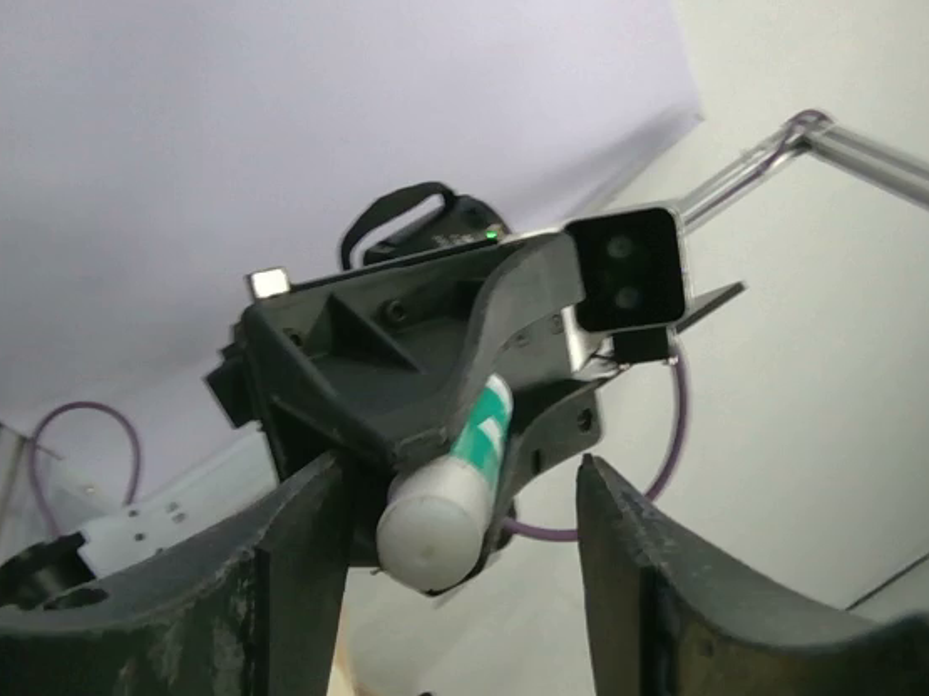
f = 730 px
What's the left-right separation from the fingertips to the glue stick?
Answer:
Left by 0.004 m.
Depth reading at the glue stick?
1) 0.116 m 2) 0.202 m 3) 0.352 m 4) 0.067 m
Answer:
1
